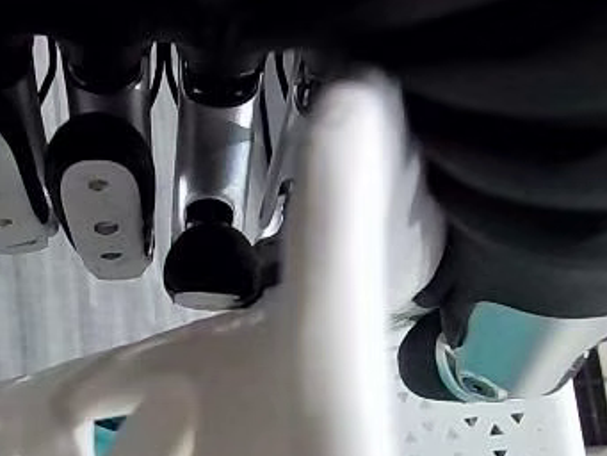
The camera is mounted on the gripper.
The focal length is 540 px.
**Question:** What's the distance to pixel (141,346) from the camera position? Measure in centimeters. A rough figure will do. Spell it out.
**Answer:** seven centimetres

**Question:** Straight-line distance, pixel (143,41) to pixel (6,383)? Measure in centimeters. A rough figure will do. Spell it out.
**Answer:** six centimetres

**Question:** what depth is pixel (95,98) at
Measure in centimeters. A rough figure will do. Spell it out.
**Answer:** ten centimetres

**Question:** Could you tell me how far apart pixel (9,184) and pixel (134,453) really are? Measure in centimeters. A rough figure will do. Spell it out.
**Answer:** seven centimetres

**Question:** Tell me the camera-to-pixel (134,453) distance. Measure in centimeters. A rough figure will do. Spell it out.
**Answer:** six centimetres

